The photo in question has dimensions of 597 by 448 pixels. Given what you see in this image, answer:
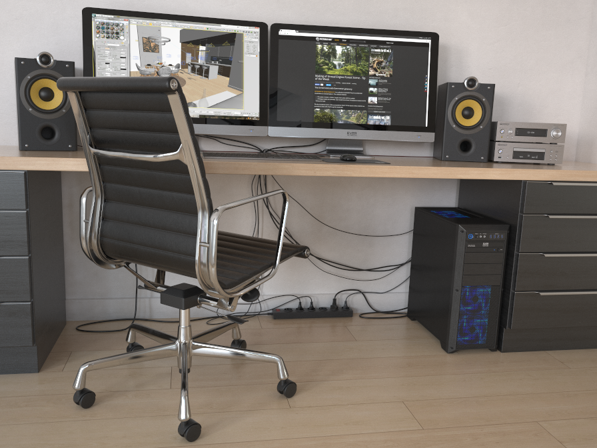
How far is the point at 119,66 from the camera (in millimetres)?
2286

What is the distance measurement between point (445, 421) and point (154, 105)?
4.17 feet

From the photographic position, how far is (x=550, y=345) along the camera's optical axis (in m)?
2.42

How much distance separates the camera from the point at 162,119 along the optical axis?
1.58 meters

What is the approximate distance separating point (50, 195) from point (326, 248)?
120 cm

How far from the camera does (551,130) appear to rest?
2.47 m

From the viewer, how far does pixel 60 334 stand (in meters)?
2.41

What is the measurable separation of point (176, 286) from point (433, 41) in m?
1.50

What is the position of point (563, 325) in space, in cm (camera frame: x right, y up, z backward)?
(107, -41, -237)

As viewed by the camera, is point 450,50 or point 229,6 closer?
point 229,6

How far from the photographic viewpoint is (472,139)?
8.19ft

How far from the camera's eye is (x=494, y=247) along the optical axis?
7.50 feet

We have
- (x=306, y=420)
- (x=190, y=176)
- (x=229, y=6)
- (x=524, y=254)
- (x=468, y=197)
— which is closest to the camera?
(x=190, y=176)

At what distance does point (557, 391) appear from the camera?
206 cm

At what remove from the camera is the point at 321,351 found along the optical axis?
7.65 ft

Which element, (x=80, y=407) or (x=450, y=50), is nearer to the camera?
(x=80, y=407)

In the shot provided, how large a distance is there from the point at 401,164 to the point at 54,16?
149 cm

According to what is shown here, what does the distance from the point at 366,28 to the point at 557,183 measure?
39.1 inches

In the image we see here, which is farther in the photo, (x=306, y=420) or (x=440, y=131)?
(x=440, y=131)

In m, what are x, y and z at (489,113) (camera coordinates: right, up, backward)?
(0.80, 0.46, -2.47)

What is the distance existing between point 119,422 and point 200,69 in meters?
1.36

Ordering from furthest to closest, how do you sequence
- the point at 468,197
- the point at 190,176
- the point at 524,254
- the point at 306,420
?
the point at 468,197, the point at 524,254, the point at 306,420, the point at 190,176

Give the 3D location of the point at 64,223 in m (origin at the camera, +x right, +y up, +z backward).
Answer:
(-0.99, 0.00, -2.52)
